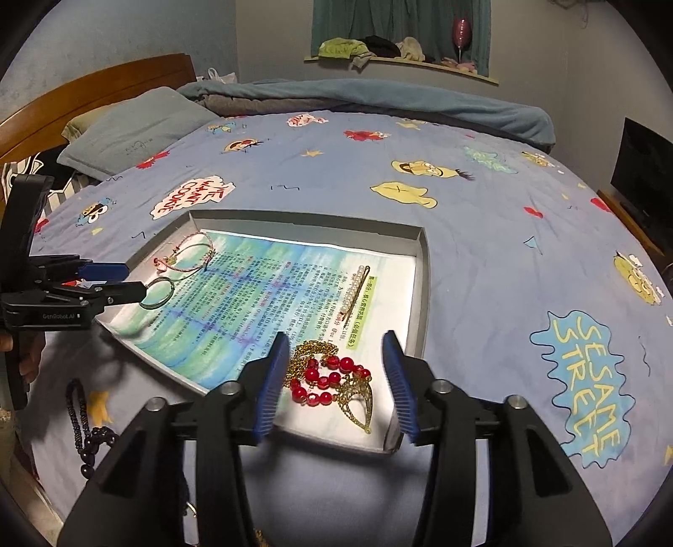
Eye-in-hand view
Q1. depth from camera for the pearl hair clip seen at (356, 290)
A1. 22.0 cm

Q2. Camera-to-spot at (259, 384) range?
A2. 8.0 cm

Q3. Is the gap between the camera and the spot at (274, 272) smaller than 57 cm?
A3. yes

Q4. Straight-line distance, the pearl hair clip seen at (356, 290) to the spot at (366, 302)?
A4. 1.6 cm

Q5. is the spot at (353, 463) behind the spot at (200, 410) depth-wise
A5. yes

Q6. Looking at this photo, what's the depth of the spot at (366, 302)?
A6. 21.0 cm

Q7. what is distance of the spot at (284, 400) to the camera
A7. 15.0 cm

